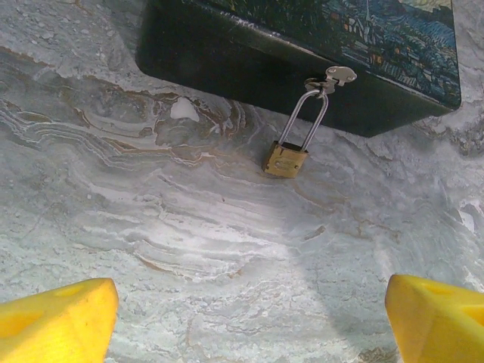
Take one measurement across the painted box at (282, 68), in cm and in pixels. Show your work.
Actual size ≈ 25.0 cm
Edges: (139, 68), (457, 68)
Size in pixels = 457 - 139 = 318 px
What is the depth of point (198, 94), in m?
0.23
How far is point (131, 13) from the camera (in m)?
0.21
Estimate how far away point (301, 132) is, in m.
0.27
